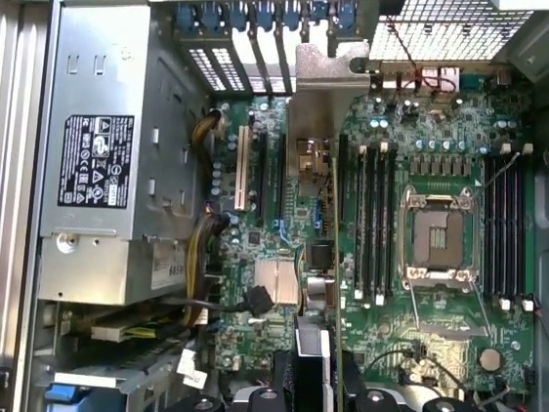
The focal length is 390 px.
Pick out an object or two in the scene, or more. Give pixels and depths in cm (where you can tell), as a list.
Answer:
- memory sticks [372,226]: 38.1 cm
- gpu [332,264]
- motherboard [430,372]: 35.9 cm

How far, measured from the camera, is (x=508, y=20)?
0.948 feet

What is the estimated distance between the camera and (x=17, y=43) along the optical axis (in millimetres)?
463

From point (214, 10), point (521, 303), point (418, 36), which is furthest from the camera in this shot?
point (521, 303)

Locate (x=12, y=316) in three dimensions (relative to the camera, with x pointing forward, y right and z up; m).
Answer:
(0.428, -0.294, -0.124)

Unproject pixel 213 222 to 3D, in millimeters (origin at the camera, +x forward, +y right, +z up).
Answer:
(326, -51, -14)

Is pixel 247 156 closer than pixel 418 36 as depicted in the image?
No

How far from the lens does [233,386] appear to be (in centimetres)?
38.2

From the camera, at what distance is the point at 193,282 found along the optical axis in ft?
1.040

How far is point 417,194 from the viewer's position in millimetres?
377

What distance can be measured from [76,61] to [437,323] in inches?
14.89

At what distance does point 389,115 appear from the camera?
1.293ft

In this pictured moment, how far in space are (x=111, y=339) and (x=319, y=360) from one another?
0.247 metres

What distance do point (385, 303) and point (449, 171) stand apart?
0.145 meters

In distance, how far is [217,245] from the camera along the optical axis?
1.304 feet

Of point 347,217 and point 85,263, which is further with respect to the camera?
point 347,217

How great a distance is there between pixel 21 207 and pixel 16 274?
7.7cm

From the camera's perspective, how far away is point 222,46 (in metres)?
0.316
